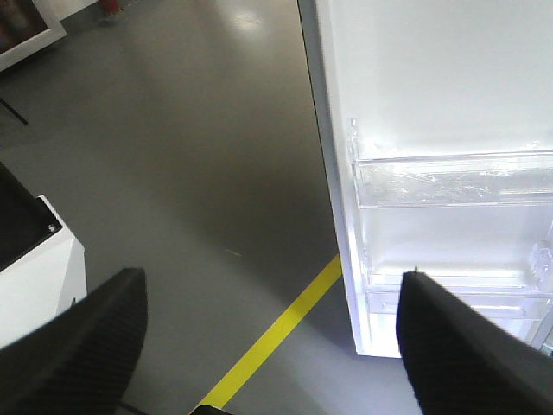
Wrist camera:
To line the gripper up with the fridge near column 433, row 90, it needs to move 18.1 centimetres right.
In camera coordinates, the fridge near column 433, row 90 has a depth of 49.1 centimetres.
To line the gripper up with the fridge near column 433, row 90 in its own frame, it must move 0.8 centimetres up.
